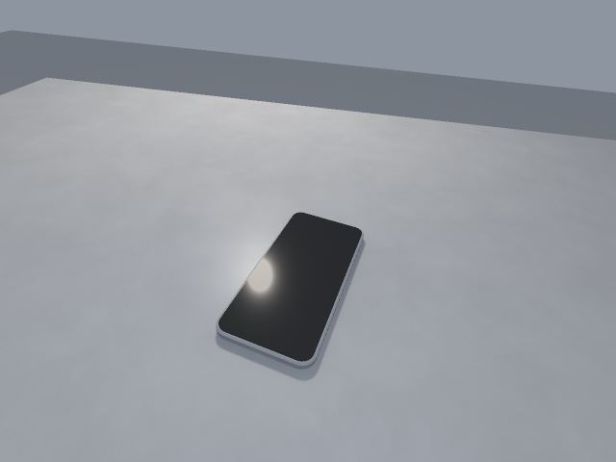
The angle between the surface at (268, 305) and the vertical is 90 deg.
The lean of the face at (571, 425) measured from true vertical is 90 deg.
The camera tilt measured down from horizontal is 40 deg.
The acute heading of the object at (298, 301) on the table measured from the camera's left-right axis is 69 deg.
